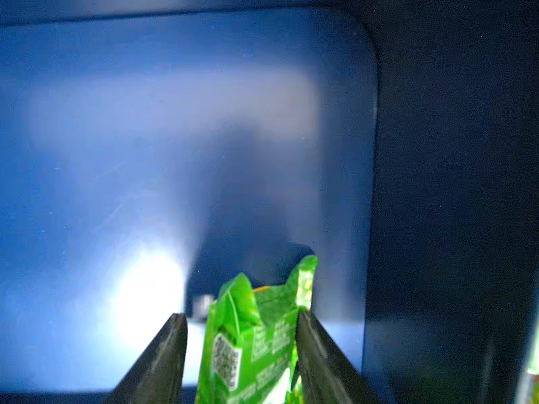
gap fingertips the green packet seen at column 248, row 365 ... 2 centimeters
